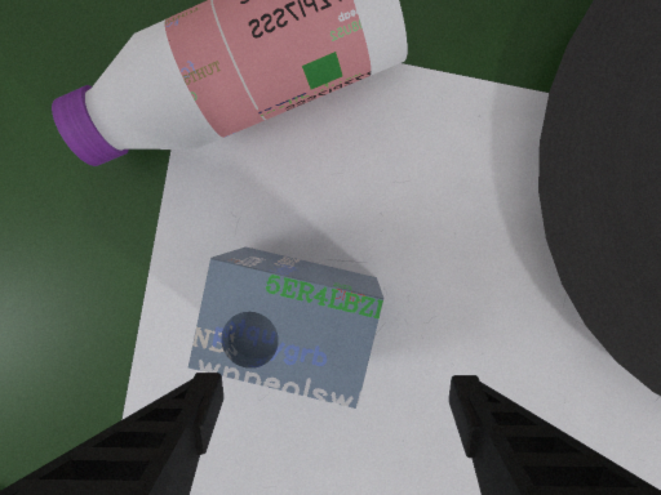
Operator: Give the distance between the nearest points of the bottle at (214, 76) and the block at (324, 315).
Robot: Approximately 5 centimeters
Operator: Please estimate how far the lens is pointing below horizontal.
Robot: Approximately 85°
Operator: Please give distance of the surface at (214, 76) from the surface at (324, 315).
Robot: Approximately 9 centimeters
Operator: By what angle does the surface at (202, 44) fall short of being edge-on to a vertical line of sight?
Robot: Approximately 86°
